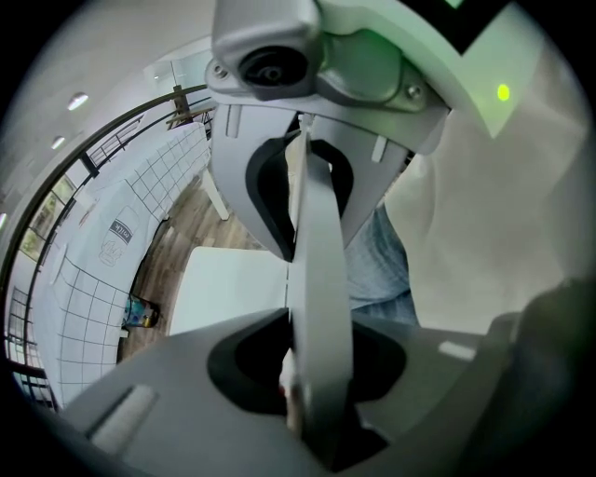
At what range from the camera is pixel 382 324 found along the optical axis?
0.07 metres

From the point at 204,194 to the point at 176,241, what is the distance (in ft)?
1.80

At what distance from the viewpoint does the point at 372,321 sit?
73 millimetres

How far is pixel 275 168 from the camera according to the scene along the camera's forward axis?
3.26 inches

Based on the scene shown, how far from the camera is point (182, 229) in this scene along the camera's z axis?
1.00 m

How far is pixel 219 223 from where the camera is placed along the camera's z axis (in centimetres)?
105.6

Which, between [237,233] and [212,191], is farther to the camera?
[237,233]

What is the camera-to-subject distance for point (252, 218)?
0.265 ft

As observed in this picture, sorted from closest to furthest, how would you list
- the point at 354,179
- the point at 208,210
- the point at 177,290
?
the point at 354,179 → the point at 177,290 → the point at 208,210

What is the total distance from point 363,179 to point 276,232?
0.06 metres

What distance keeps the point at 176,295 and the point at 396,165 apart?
4.047 ft

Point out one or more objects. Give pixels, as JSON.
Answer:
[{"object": "white top rail", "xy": [317, 279]}]

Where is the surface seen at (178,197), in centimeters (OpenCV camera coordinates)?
(-55.5, -18.5, 49.8)

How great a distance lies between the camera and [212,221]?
1.06 meters

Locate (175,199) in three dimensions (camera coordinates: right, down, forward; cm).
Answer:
(-55.4, -16.8, 48.3)

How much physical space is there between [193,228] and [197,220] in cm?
8.9

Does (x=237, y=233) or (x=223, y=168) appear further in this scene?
(x=237, y=233)

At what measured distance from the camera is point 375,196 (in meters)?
0.07
